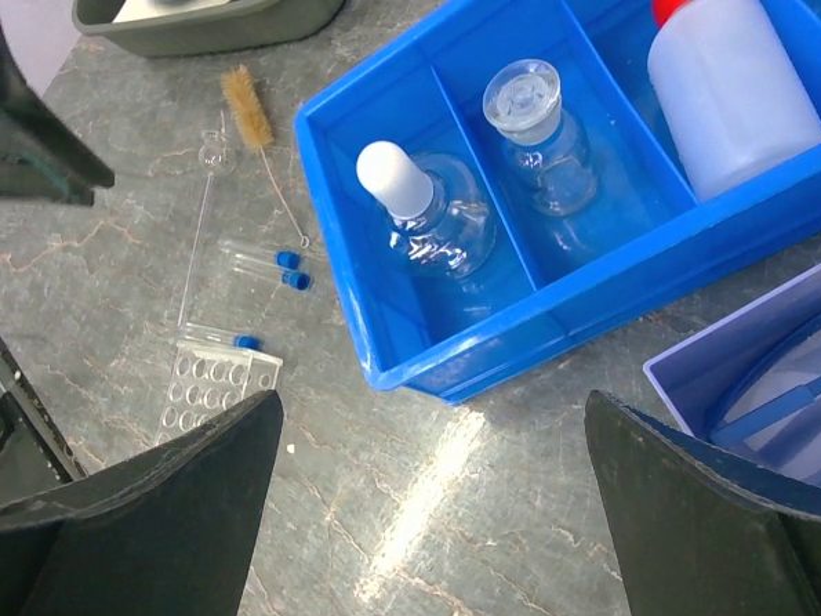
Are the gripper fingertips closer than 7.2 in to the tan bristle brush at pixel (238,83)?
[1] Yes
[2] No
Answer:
[2] No
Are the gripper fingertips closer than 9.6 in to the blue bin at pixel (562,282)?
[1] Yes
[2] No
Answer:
[1] Yes
